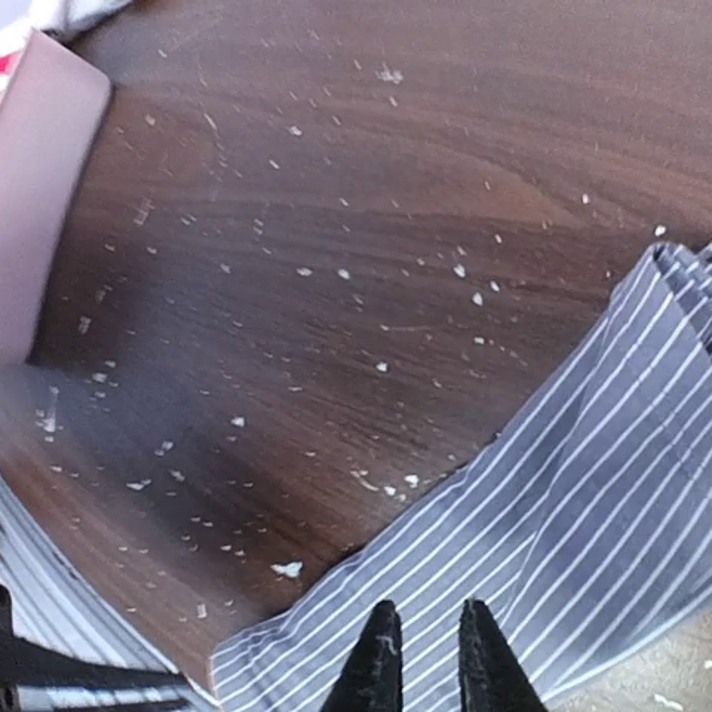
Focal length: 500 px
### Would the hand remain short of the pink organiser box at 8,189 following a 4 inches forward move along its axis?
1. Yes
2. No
1

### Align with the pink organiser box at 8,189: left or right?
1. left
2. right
1

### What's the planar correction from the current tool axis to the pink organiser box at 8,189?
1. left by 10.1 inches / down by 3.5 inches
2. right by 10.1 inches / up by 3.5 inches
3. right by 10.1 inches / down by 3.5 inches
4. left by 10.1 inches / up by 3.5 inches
4

